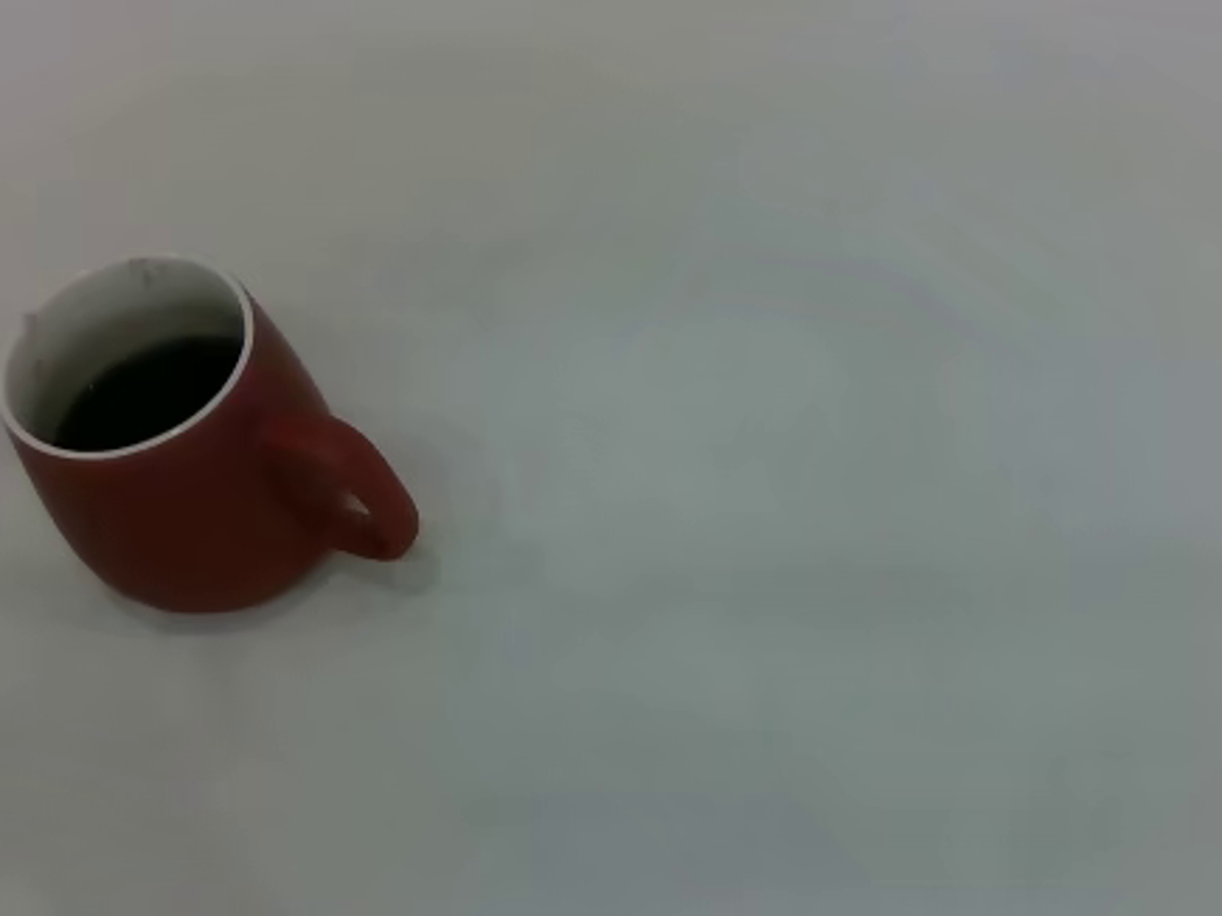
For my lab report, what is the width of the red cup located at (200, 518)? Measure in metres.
0.113 m.

